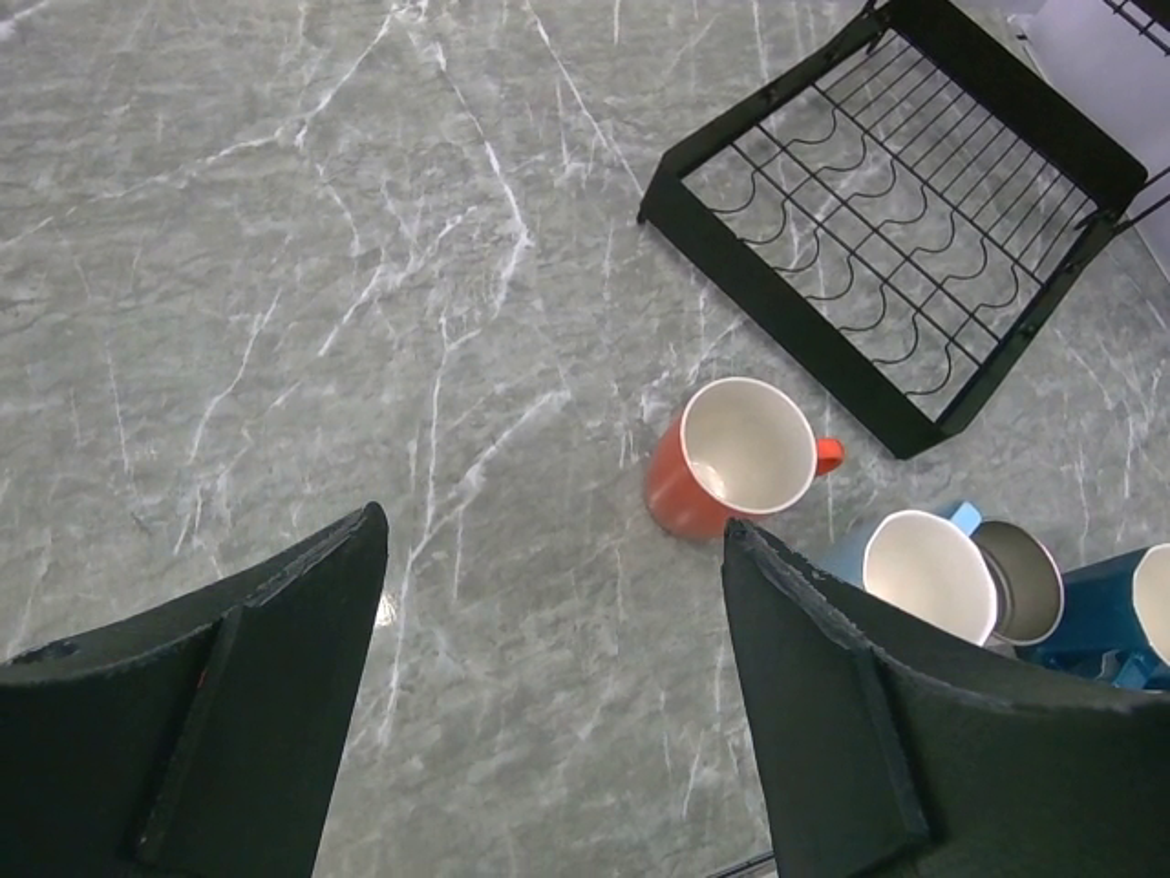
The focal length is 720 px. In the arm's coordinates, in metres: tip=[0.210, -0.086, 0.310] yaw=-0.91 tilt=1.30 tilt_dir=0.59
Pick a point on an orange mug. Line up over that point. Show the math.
Orange mug: pixel (741, 456)
Where the gripper would land: (452, 674)
Error right in the picture: about 0.173 m
Error up in the picture: about 0.139 m
Picture right, in the arm's axes = (cos(yaw), sin(yaw)) = (cos(-0.91), sin(-0.91)) = (0.614, -0.790)
Picture up, in the arm's axes = (-sin(yaw), cos(yaw)) = (0.790, 0.614)
Move = error right * picture right + error up * picture up = 0.173 * (0.614, -0.790) + 0.139 * (0.790, 0.614) = (0.216, -0.051) m
New position = tip + move = (0.210, -0.086) + (0.216, -0.051) = (0.426, -0.137) m
Distance to move = sqrt(0.216^2 + (-0.051)^2) = 0.222 m
Lined up before the move (within 0.02 m)? 0.222 >= 0.02, so no
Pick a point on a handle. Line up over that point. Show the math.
Handle: pixel (830, 452)
Where the gripper would land: (452, 674)
Error right in the picture: about 0.208 m
Error up in the picture: about 0.126 m
Picture right, in the arm's axes = (cos(yaw), sin(yaw)) = (cos(-0.91), sin(-0.91)) = (0.614, -0.790)
Picture up, in the arm's axes = (-sin(yaw), cos(yaw)) = (0.790, 0.614)
Move = error right * picture right + error up * picture up = 0.208 * (0.614, -0.790) + 0.126 * (0.790, 0.614) = (0.227, -0.087) m
New position = tip + move = (0.210, -0.086) + (0.227, -0.087) = (0.437, -0.173) m
Distance to move = sqrt(0.227^2 + (-0.087)^2) = 0.243 m
Lined up before the move (within 0.02 m)? 0.243 >= 0.02, so no
